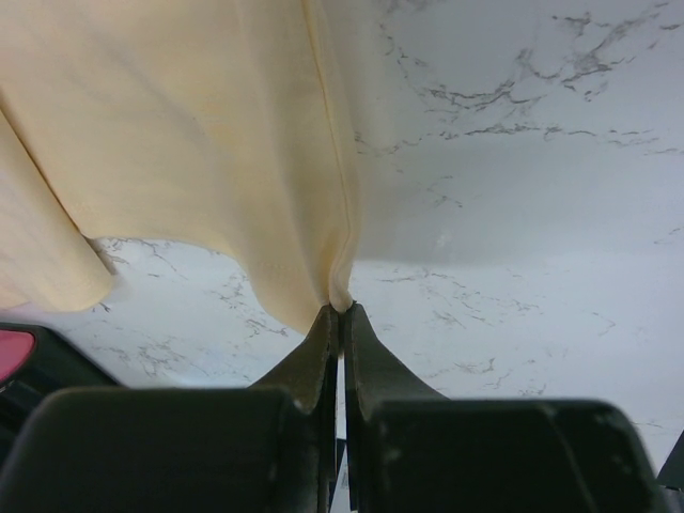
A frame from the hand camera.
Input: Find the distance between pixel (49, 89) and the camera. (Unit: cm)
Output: about 15.3 cm
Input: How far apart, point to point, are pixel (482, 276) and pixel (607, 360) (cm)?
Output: about 7.0 cm
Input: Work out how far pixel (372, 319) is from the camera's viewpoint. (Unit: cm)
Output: about 20.1 cm
